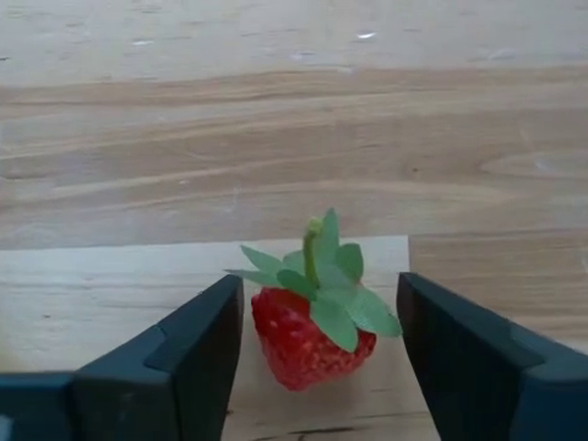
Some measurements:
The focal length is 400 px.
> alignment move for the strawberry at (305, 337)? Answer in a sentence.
Lining the jaws up with the strawberry requires a translation of 0.6cm to the left and 0.3cm down.
